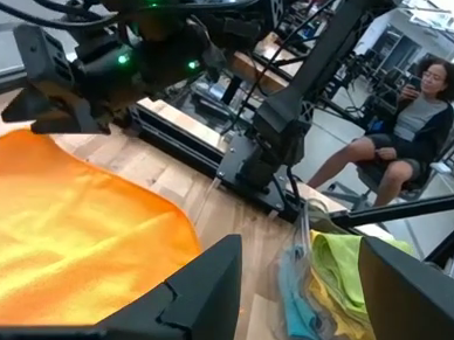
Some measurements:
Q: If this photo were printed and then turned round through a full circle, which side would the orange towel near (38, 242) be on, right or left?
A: left
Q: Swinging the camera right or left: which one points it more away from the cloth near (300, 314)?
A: left
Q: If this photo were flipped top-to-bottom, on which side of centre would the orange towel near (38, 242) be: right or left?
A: left
